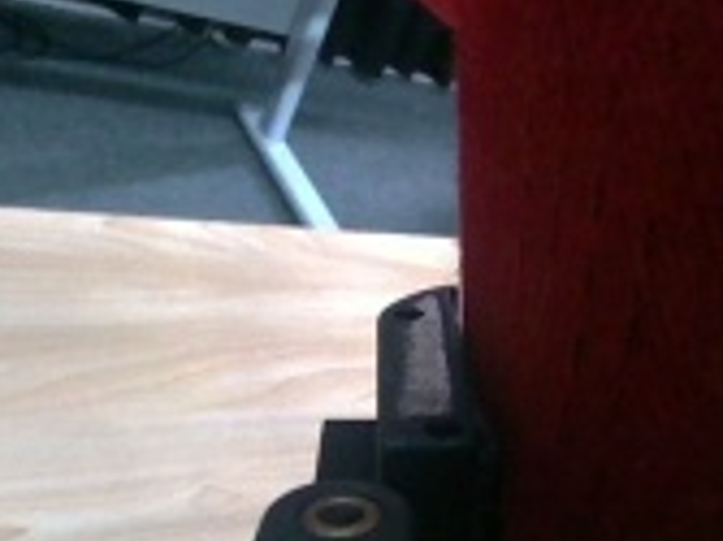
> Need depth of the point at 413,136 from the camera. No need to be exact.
About 2.33 m
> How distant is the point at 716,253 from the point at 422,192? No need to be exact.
About 2.04 m
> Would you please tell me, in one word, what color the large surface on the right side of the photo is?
Red
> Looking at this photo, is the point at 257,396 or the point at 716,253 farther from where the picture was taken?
The point at 257,396
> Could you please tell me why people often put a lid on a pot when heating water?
A lid traps heat and steam, so the water boils faster.
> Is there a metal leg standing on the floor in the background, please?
Yes, there is one.
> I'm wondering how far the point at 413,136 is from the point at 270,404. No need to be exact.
About 1.95 m
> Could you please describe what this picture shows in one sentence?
A black mechanical part sits beside a large dark red surface, with a light wood-grain surface behind it and a grey floor with a metal table leg in the background.
